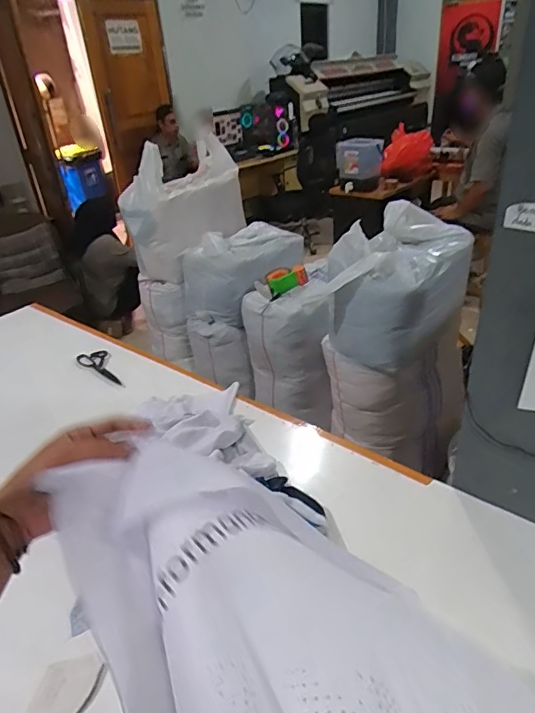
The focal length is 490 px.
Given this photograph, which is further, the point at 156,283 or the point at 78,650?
the point at 156,283

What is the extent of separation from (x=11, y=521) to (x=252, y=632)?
246mm

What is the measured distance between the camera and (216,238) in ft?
5.66

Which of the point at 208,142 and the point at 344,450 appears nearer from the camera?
the point at 344,450

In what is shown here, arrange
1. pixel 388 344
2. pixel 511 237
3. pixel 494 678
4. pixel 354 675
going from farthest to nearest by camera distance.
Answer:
pixel 388 344 > pixel 511 237 > pixel 494 678 > pixel 354 675

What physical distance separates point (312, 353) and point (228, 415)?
617 millimetres

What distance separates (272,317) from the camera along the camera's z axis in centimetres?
163.7

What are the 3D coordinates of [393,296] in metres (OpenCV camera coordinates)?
(0.344, -0.165, 1.328)

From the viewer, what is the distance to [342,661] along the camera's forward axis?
32.5 centimetres

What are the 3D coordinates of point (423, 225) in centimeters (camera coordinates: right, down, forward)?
(48.9, -41.2, 152.8)

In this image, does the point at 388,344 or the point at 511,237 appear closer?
the point at 511,237

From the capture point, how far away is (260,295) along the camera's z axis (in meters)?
1.70

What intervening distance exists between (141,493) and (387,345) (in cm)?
110.5

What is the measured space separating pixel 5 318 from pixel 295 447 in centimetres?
115.2

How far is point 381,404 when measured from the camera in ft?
4.99

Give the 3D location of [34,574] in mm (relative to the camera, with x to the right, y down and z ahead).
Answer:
(-342, 318, 711)

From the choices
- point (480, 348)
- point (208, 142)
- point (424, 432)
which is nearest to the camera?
point (480, 348)

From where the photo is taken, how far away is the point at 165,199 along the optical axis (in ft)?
5.91

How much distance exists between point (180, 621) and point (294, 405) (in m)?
1.37

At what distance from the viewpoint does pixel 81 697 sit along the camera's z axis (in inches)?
23.93

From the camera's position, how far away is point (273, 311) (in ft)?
5.37

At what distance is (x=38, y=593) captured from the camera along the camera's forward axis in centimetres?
70.8

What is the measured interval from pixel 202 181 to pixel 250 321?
2.023ft
